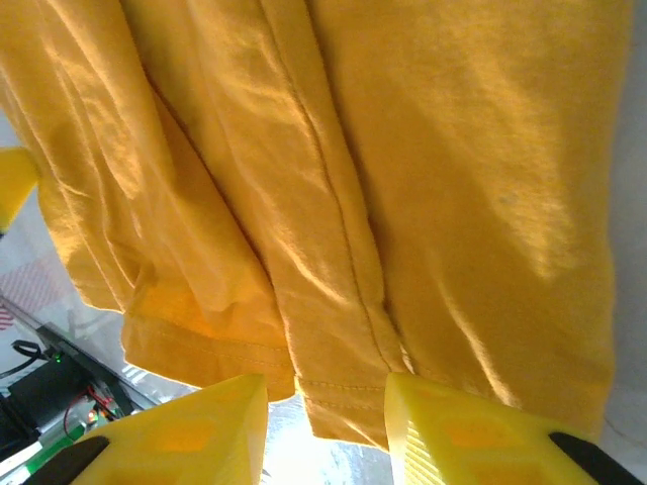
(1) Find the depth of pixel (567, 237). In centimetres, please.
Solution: 7.5 centimetres
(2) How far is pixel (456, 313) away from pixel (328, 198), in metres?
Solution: 0.043 metres
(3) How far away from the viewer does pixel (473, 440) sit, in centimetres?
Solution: 6.5 centimetres
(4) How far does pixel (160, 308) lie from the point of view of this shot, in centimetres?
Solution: 17.0 centimetres
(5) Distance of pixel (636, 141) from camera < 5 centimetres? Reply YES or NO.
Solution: NO
